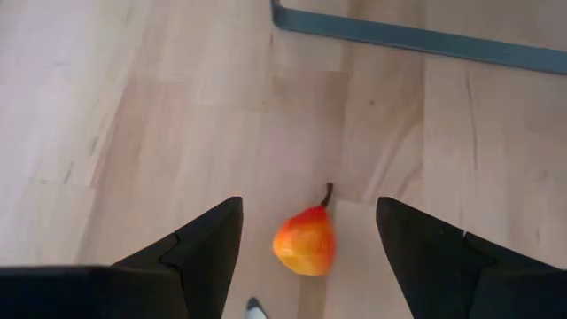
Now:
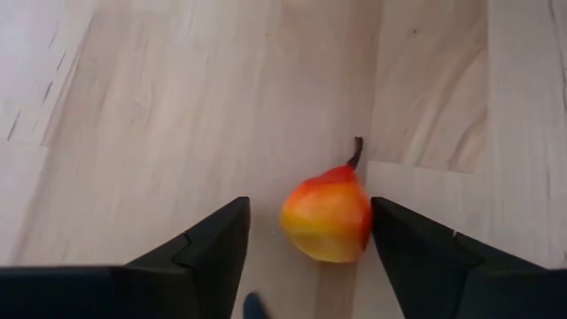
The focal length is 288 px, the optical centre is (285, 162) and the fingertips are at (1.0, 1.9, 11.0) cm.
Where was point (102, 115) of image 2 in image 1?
[137, 165]
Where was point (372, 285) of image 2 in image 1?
[338, 291]
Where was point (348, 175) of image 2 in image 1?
[318, 215]
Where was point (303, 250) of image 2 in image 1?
[288, 266]
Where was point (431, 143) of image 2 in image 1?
[382, 188]
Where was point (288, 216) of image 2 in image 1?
[278, 244]
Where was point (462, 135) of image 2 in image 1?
[403, 181]
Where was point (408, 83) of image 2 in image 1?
[367, 142]
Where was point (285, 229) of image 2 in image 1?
[276, 252]
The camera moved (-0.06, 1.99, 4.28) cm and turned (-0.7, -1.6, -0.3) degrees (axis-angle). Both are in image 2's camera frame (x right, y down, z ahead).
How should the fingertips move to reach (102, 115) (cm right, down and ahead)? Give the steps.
Same point in image 1: (137, 165)
Lens distortion: small
Without the rotation = (137, 165) rotated by (0.7, 1.6, 0.3) degrees = (147, 161)
Shift in y = 161 - 115 = 46 px
Pixels from centre = 161 - 162 = -1 px
Depth = (focal length × move down - pixels from centre × move ahead) / shift = (288 × 1.99 - (-1) × 4.28) / 46 = (573.12 - (-4.28)) / 46 = 577.4 / 46 = 12.6 cm
Right of the camera ≈ -8.2 cm
Down from the camera ≈ -2.0 cm
Offset = (right, down, depth) - fingertips = (-8.2, -2.0, 12.6) - (1.0, 1.9, 11.0) = (-9.2, -3.9, 1.6) cm
If I closed now, would that point be between the fingertips? no
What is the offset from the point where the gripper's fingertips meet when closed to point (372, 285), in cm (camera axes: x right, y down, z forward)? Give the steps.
Same point in image 1: (338, 291)
Lens distortion: small
Without the rotation = (338, 291) rotated by (0.7, 1.6, 0.3) degrees = (345, 288)
Shift in x = 345 - 372 = -27 px
Pixels from centre = 345 - 285 = 60 px
Depth = (focal length × move right - pixels from centre × move ahead) / shift = (288 × (-0.06) - 60 × 4.28) / (-27) = (-17.28 - 256.8) / (-27) = -274.08 / (-27) = 10.2 cm
Right of the camera = (x - centre x) × depth / focal length = (372 - 285) × 10.2 / 288 = 3.1 cm
Down from the camera = (y - centre y) × depth / focal length = (285 - 162) × 10.2 / 288 = 4.4 cm
Offset = (right, down, depth) - fingertips = (3.1, 4.4, 10.2) - (1.0, 1.9, 11.0) = (2.1, 2.5, -0.8) cm
If I closed now, would that point be between the fingertips? no
